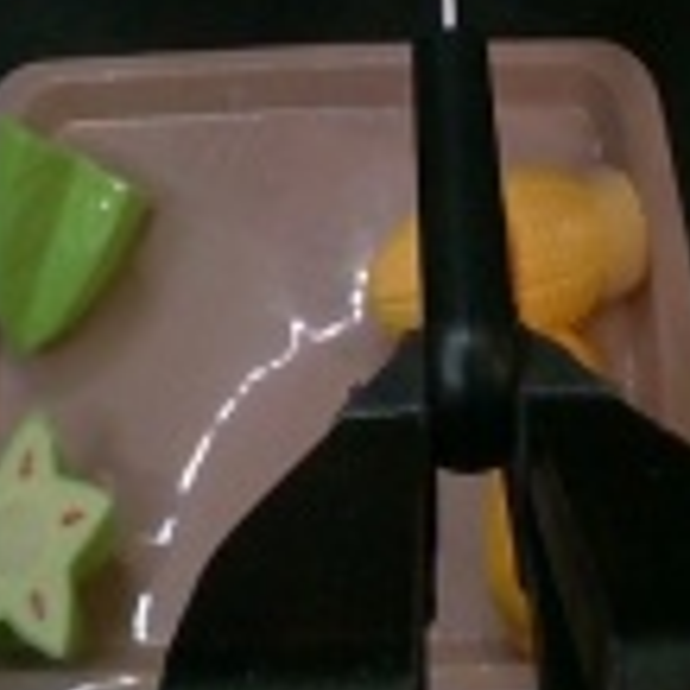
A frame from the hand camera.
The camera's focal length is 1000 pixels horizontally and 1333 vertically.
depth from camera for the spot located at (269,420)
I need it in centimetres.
29 cm

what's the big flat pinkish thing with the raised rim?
a tray

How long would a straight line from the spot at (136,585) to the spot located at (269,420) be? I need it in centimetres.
5 cm

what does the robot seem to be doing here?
picking up toy fruit

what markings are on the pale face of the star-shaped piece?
small reddish-brown seed-like marks

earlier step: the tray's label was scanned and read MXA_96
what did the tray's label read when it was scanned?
the tray's label read MXA_96.

